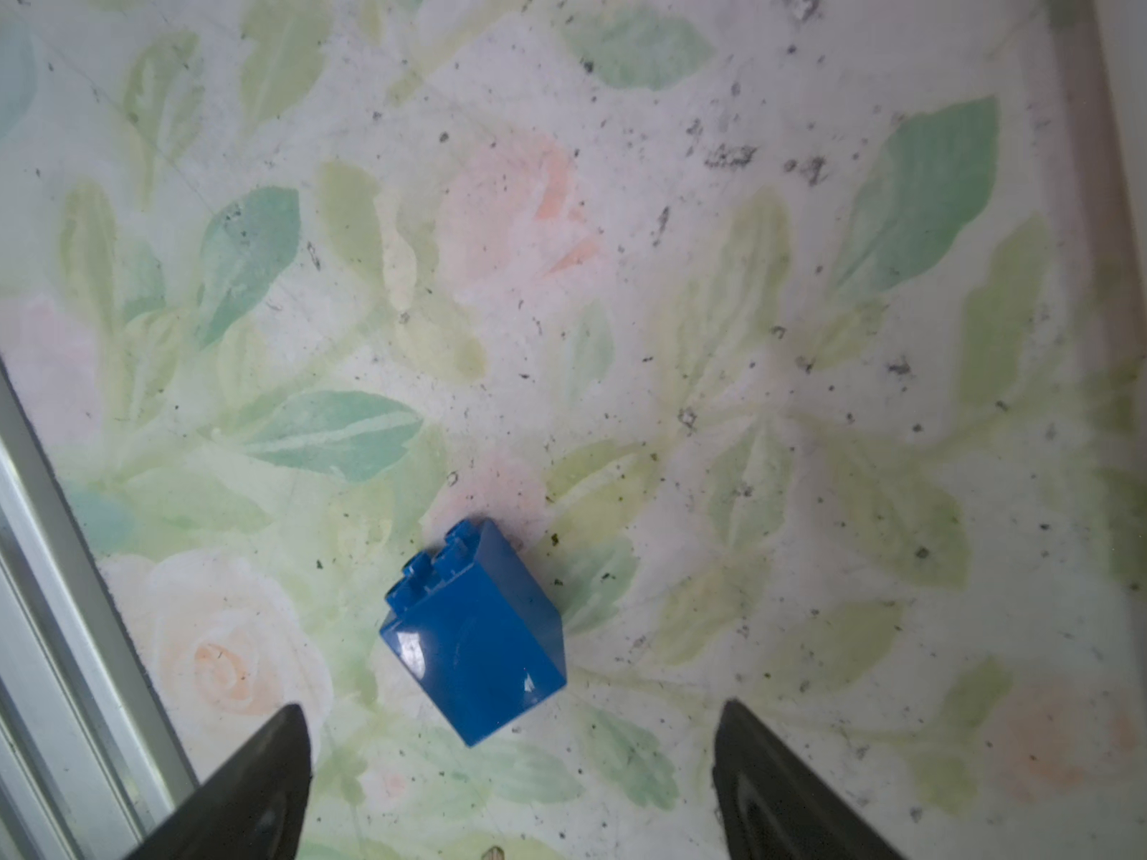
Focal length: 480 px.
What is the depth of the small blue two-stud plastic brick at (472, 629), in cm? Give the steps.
Real size ≈ 4.8 cm
Opposite edges: (418, 553), (529, 707)
Size in pixels = √((529 − 418)² + (707 − 553)²) = 190 px
Depth = focal length × real size / size in pixels = 480 × 4.8 / 190 = 12.1 cm
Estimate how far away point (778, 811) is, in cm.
7.1
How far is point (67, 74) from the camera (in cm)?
12.9
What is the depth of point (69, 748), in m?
0.171
